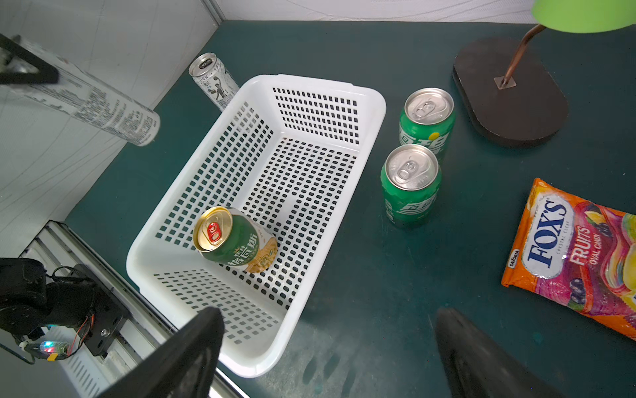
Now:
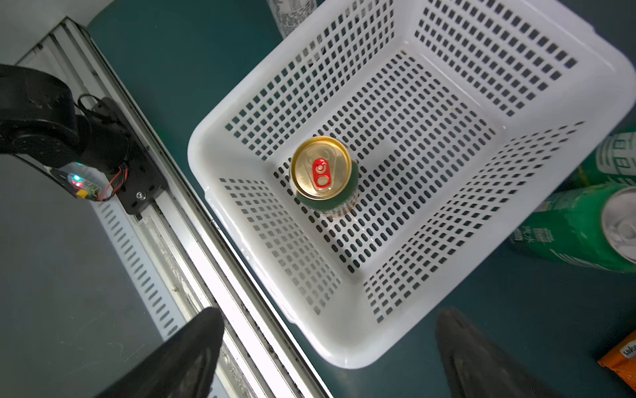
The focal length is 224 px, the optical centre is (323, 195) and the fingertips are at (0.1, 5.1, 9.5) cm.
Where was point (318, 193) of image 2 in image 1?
[214, 246]
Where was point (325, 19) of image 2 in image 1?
[210, 143]
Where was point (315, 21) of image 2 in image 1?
[204, 146]
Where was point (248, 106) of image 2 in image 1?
[171, 215]
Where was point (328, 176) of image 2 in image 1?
[219, 231]
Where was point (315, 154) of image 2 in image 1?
[208, 221]
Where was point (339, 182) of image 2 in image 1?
[226, 231]
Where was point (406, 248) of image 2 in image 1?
[324, 265]
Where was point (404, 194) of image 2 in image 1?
[312, 227]
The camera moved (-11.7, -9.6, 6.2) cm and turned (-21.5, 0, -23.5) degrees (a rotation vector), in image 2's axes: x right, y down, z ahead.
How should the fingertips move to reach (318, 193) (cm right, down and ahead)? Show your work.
Same point in image 1: (214, 246)
Lens distortion: small
Corrected for the turn = (214, 246) rotated by (21.5, 0, 23.5) degrees = (217, 114)
Parallax in x = 217 - 318 = -101 px
Pixels from centre = 217 - 323 = -106 px
Depth = (focal length * move right - pixels from centre * move ahead) / parallax = (224 * (-11.7) - (-106) * 6.2) / (-101) = (-2620.8 - (-657.2)) / (-101) = -1963.6 / (-101) = 19.4 cm
Right of the camera = (x - centre x) * depth / focal length = (318 - 323) * 19.4 / 224 = -0.4 cm
Down from the camera = (y - centre y) * depth / focal length = (193 - 195) * 19.4 / 224 = -0.2 cm
From the fingertips = (right, down, depth) - fingertips = (-0.4, -0.2, 19.4) - (0.1, 5.1, 9.5) = (-0.5, -5.3, 9.9) cm
Between the fingers? no
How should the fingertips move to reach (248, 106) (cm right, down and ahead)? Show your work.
Same point in image 1: (171, 215)
Lens distortion: small
Corrected for the turn = (171, 215) rotated by (21.5, 0, 23.5) degrees = (180, 61)
Parallax in x = 180 - 248 = -68 px
Pixels from centre = 180 - 323 = -143 px
Depth = (focal length * move right - pixels from centre * move ahead) / parallax = (224 * (-11.7) - (-143) * 6.2) / (-68) = (-2620.8 - (-886.6)) / (-68) = -1734.2 / (-68) = 25.5 cm
Right of the camera ~ -8.5 cm
Down from the camera ~ -9.4 cm
From the fingertips = (right, down, depth) - fingertips = (-8.5, -9.4, 25.5) - (0.1, 5.1, 9.5) = (-8.6, -14.5, 16.0) cm
Between the fingers? no
